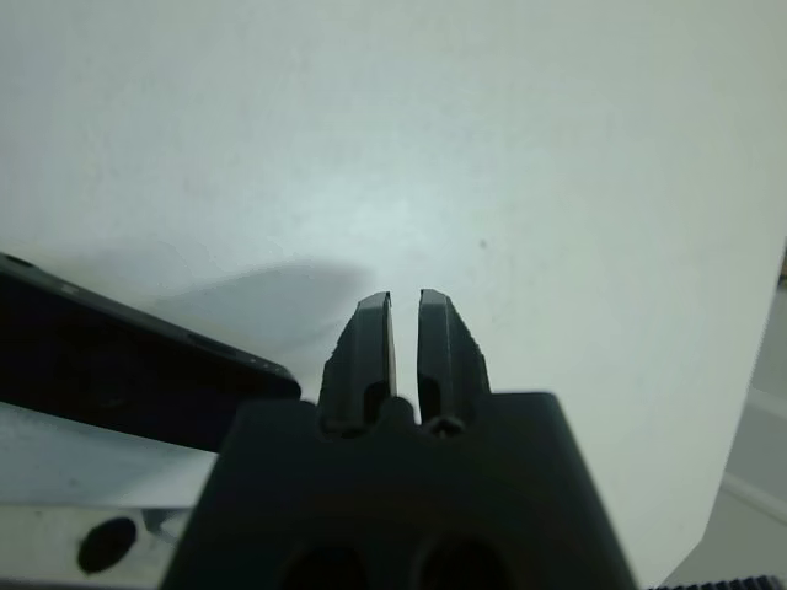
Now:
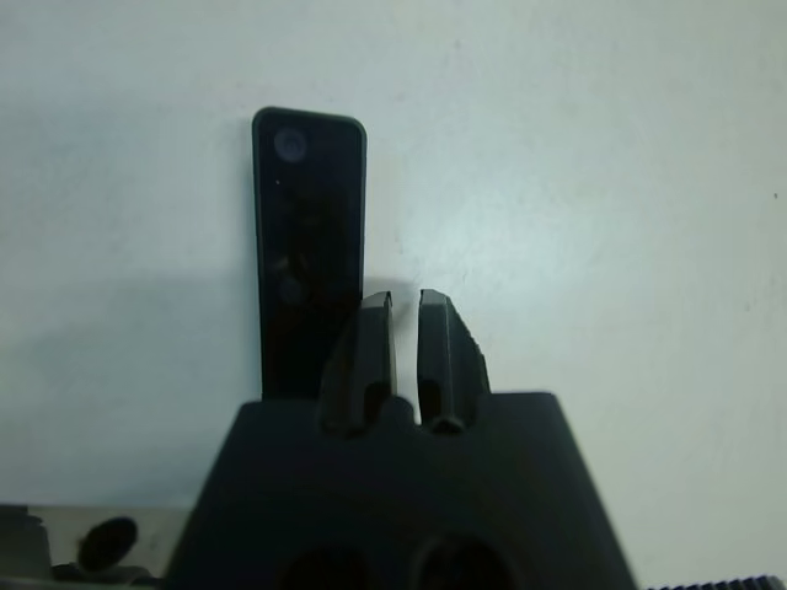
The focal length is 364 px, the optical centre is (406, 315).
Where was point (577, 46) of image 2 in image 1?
[193, 116]
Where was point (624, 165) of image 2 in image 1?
[297, 244]
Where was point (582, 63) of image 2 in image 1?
[207, 137]
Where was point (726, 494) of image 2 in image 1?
hidden
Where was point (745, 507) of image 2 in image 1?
hidden
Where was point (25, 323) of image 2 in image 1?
out of view
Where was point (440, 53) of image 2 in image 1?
out of view
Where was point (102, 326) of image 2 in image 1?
out of view
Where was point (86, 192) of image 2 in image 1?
out of view
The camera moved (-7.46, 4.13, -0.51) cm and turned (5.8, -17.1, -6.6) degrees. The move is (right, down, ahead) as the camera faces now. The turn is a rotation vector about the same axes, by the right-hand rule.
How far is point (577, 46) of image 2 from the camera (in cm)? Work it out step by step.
Same point in image 1: (193, 116)
Lens distortion: small
Corrected for the turn = (193, 116) rotated by (-5.8, 17.1, 6.6) degrees = (344, 165)
Parallax in x = 344 - 577 = -233 px
Pixels from centre = 344 - 406 = -62 px
Depth = (focal length * move right - pixels from centre * move ahead) / parallax = (364 * (-7.46) - (-62) * (-0.51)) / (-233) = (-2715.44 - 31.62) / (-233) = -2747.06 / (-233) = 11.8 cm
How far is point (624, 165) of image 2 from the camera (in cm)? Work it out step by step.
Same point in image 1: (297, 244)
Lens distortion: small
Corrected for the turn = (297, 244) rotated by (-5.8, 17.1, 6.6) degrees = (416, 279)
Parallax in x = 416 - 624 = -208 px
Pixels from centre = 416 - 406 = 10 px
Depth = (focal length * move right - pixels from centre * move ahead) / parallax = (364 * (-7.46) - 10 * (-0.51)) / (-208) = (-2715.44 - (-5.1)) / (-208) = -2710.34 / (-208) = 13.0 cm
